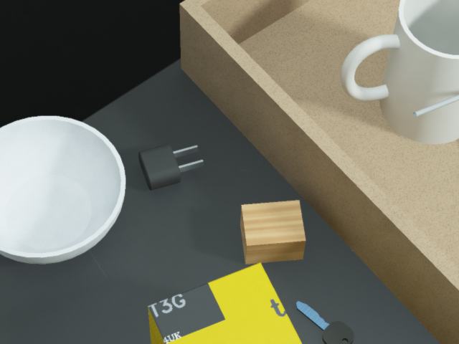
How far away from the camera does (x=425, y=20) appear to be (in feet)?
2.81

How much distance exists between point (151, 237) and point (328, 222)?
0.12 metres

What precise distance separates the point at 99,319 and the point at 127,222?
0.07 m

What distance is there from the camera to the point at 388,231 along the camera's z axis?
2.497ft

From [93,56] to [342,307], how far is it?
22.06 inches

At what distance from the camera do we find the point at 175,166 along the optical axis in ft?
2.74

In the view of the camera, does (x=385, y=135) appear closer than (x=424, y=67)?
No

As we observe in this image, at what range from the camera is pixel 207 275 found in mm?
810

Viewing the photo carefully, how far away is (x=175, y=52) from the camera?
4.518 ft

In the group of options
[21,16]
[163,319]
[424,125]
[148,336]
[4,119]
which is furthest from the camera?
[4,119]

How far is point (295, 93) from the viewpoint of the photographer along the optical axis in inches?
34.93

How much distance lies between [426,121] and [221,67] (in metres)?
0.15

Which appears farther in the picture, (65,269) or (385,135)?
(385,135)

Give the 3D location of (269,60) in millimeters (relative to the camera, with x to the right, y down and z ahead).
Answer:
(30, -83, 903)

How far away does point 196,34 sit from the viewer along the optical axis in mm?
841

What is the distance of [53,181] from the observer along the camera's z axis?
2.761 ft

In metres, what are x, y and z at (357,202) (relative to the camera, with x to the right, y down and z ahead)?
(0.082, 0.020, 0.775)
